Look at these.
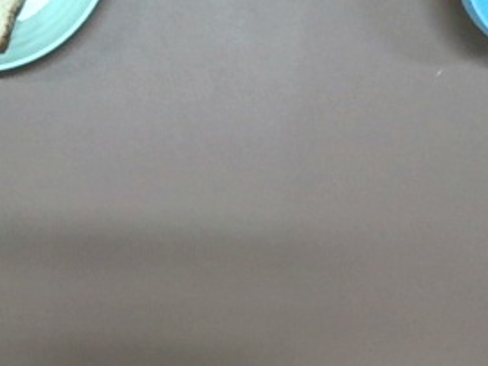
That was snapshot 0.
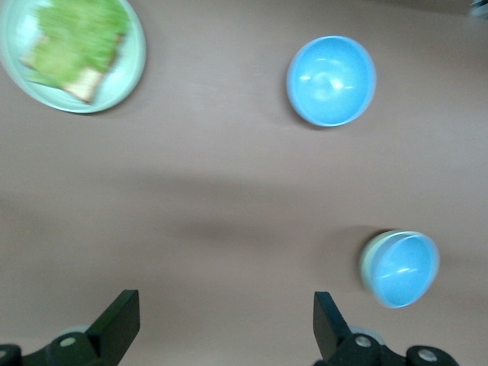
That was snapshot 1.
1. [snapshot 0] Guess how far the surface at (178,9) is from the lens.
Around 516 mm.
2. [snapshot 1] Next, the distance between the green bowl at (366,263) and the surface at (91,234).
They're about 489 mm apart.
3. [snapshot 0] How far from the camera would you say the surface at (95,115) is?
It's about 514 mm away.
